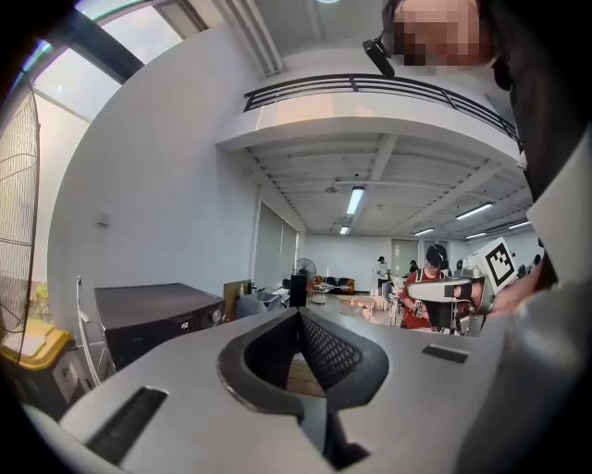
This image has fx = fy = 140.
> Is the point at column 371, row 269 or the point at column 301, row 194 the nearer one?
point at column 301, row 194
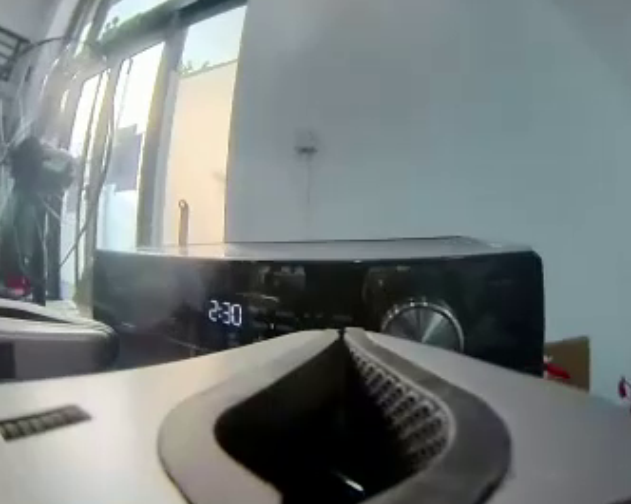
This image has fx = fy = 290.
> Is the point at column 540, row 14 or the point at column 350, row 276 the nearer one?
point at column 350, row 276
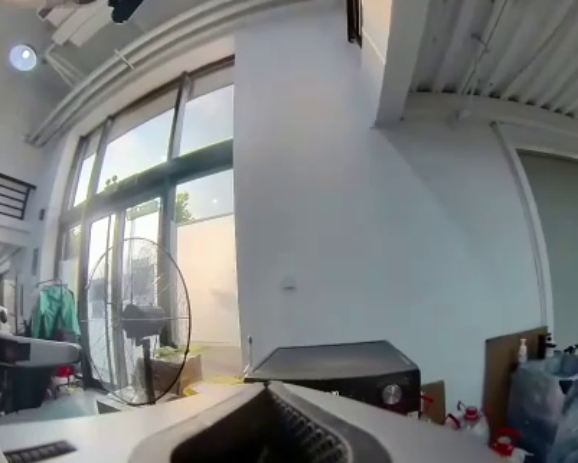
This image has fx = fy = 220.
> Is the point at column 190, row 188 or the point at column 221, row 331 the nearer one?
point at column 221, row 331
